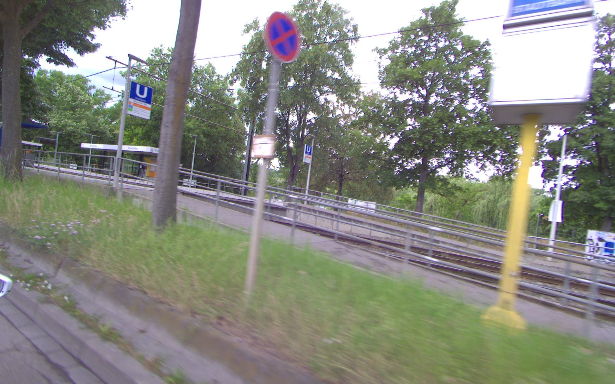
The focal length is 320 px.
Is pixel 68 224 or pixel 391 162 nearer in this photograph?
pixel 68 224

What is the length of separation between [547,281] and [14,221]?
12462 millimetres

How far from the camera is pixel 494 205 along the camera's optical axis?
5342 cm

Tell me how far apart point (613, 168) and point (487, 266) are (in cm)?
1007

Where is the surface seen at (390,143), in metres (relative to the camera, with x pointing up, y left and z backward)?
(3.73, -5.48, -21.27)

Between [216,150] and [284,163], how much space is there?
35.2ft

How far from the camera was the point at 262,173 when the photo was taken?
2.81m

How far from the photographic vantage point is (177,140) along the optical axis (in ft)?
17.1

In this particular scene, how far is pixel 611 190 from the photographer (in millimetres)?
14446

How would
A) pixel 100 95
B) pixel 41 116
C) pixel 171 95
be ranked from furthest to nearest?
pixel 100 95
pixel 41 116
pixel 171 95

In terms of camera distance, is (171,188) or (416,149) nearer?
(171,188)

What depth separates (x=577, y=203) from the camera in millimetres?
15660

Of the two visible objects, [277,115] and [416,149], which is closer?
[277,115]

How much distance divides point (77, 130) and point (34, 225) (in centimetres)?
5175

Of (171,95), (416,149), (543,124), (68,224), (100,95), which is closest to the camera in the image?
(543,124)

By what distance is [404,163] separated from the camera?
2087 cm

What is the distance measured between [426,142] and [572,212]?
793 cm

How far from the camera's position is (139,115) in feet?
33.5

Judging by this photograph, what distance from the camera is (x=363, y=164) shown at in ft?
67.6

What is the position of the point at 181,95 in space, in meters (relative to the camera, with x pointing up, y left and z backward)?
(1.65, 2.09, -5.16)

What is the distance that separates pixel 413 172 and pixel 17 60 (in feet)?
58.9

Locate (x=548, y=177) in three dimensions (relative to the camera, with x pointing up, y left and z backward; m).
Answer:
(1.13, -12.24, -16.14)

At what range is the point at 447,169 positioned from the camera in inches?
764
